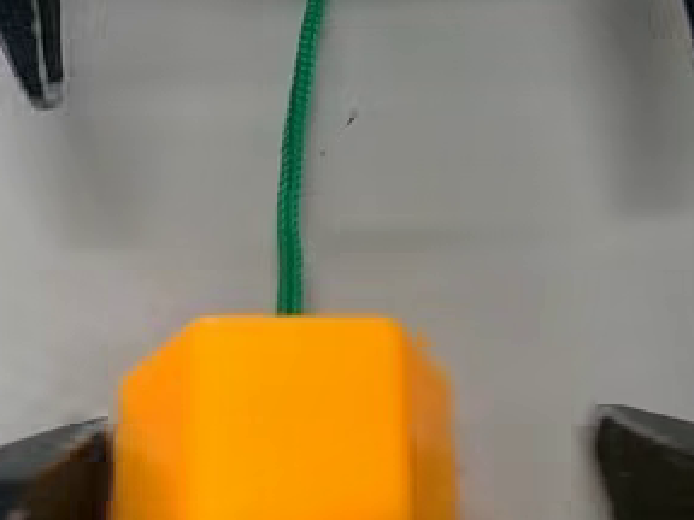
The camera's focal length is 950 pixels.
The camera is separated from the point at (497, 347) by 106 millimetres.
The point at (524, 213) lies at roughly 115 millimetres from the camera.
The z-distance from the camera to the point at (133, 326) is 104 millimetres.
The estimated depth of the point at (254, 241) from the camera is 110 millimetres.
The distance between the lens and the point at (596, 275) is 112 millimetres.
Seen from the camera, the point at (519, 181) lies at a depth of 117 millimetres.
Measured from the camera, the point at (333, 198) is 113 millimetres away.
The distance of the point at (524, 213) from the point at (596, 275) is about 11 millimetres.
